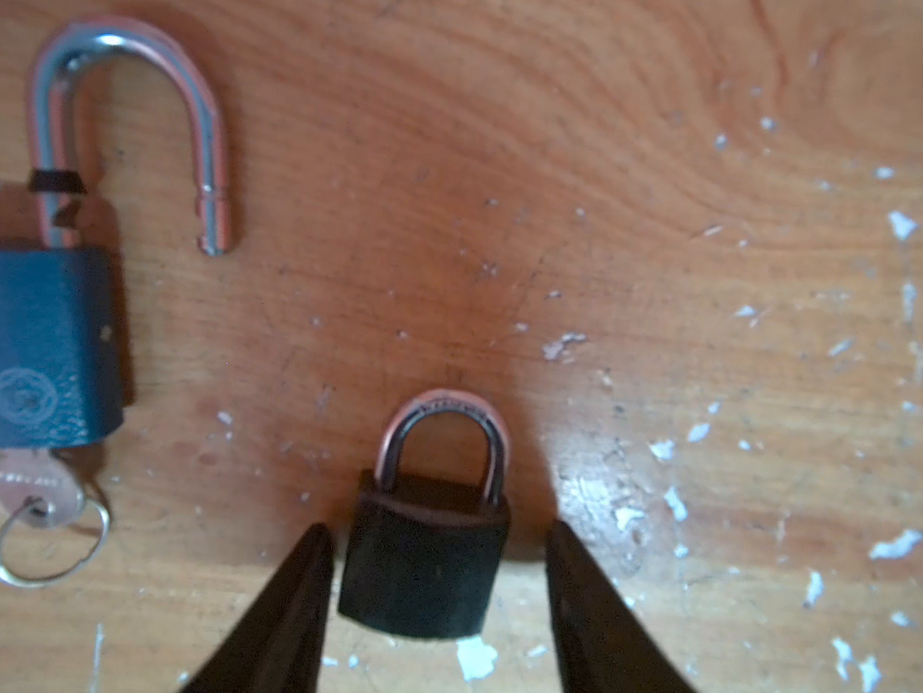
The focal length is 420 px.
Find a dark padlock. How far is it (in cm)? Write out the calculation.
Pixel: (431, 528)
Opposite edges: (358, 500), (507, 528)
Span in the image = sqrt((507 - 358)^2 + (528 - 500)^2) = 152 px
Physical span ≈ 3.0 cm
Distance = focal length * physical span / span in the image = 420 * 3.0 / 152 = 8.3 cm
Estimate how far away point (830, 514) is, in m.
0.10
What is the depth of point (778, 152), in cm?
8.0
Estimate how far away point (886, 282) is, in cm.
8.5
